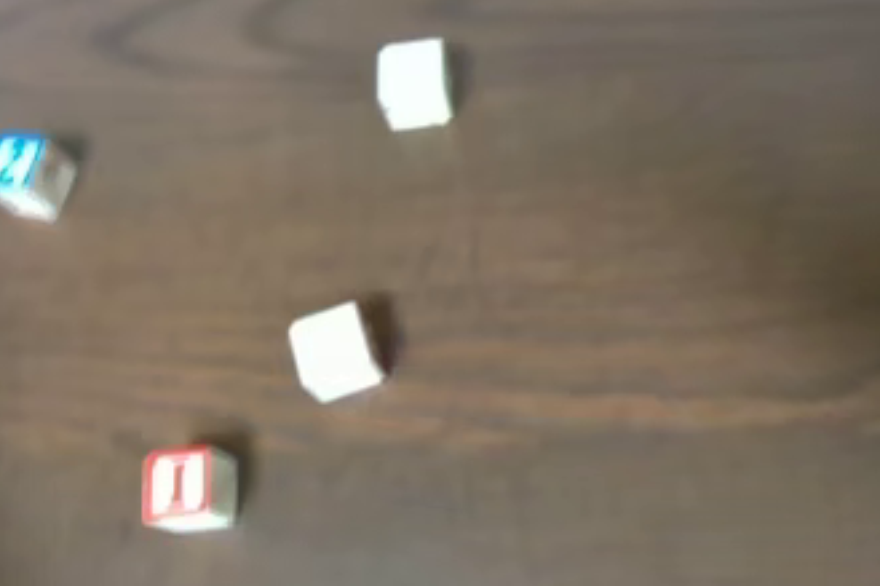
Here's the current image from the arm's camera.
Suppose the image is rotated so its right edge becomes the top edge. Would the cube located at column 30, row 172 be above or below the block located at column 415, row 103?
below
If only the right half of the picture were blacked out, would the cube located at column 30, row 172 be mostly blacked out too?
no
